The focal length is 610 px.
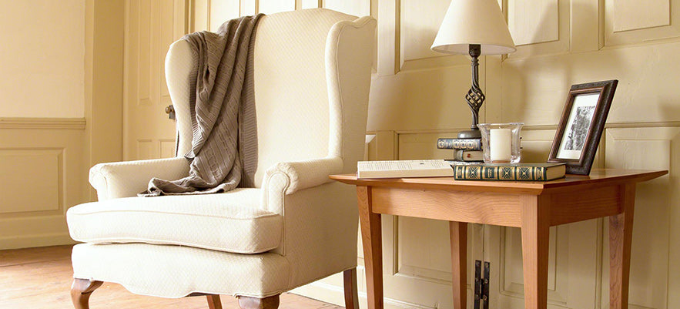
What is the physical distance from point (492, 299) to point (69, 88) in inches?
118

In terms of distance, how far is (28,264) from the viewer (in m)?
3.10

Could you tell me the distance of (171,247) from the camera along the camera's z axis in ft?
5.00

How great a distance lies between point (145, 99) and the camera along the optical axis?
367 centimetres

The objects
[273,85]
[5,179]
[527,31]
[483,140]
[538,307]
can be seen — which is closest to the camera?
[538,307]

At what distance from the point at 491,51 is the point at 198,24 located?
1.87 m

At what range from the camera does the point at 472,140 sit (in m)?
1.61

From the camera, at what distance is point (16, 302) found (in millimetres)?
2379

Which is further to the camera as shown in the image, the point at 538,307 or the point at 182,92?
the point at 182,92

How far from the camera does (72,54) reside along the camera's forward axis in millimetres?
3799

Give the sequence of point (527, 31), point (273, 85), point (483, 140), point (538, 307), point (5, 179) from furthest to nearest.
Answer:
point (5, 179) > point (273, 85) > point (527, 31) > point (483, 140) > point (538, 307)

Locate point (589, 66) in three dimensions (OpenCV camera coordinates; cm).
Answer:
(68, -24, 166)

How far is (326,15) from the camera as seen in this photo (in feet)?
6.75

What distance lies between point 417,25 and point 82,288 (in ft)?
4.37

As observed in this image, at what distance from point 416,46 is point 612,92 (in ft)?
2.65

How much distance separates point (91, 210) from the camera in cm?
166

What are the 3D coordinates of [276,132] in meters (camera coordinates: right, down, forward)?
(-0.22, -0.08, 2.08)

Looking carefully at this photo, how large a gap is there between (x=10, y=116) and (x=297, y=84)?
7.70 feet

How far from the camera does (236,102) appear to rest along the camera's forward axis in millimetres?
2137

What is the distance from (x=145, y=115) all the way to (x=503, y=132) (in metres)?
2.76

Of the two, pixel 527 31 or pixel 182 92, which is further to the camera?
pixel 182 92

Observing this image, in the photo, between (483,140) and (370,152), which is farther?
(370,152)

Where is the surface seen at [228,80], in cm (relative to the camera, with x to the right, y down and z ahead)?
(-39, -26, 214)
